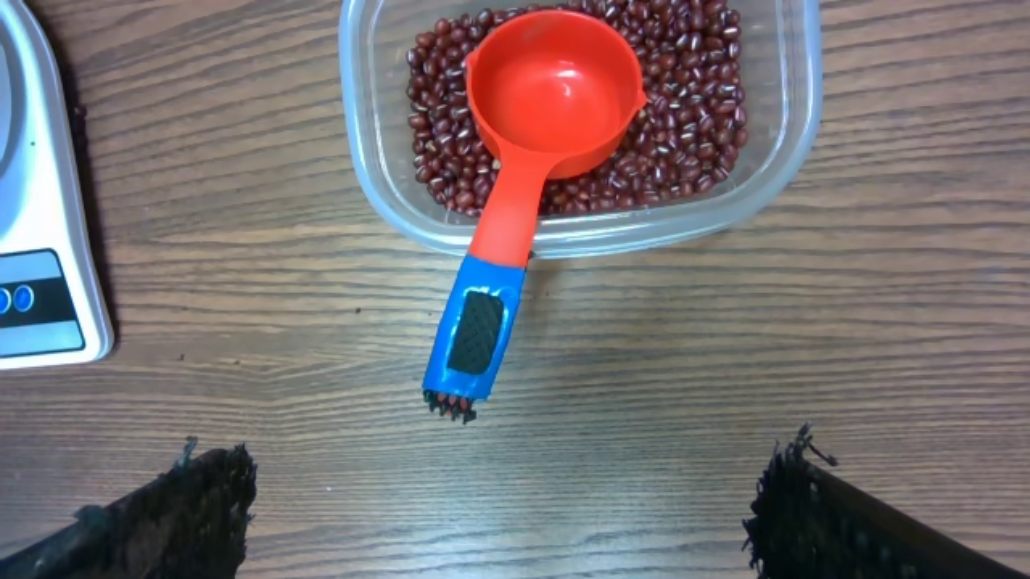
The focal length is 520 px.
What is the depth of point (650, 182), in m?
0.212
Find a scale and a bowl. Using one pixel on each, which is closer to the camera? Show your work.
Scale: at (55, 322), depth ≈ 27.5 cm
Bowl: at (585, 234), depth ≈ 17.9 cm
Compare the depths: 17.9 < 27.5
Answer: bowl
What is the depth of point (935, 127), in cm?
22.4
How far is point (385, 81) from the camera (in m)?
0.198
